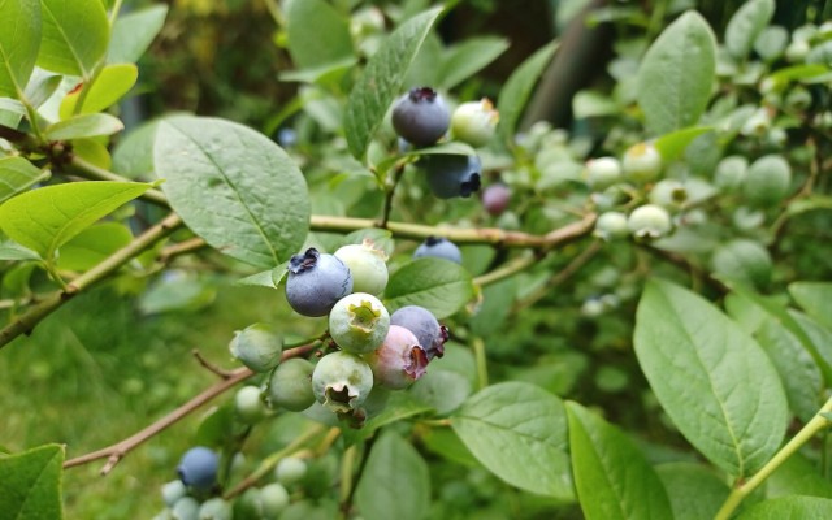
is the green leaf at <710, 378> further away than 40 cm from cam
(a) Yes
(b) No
b
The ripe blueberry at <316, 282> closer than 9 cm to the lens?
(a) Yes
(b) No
b
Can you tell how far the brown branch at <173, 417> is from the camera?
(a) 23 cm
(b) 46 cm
a
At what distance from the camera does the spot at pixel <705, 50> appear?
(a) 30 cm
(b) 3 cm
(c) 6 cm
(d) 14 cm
a
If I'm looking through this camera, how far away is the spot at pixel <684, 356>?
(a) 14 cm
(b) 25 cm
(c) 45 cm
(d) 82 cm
b
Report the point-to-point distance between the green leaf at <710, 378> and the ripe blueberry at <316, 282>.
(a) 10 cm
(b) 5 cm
a
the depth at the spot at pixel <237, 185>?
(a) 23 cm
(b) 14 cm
a
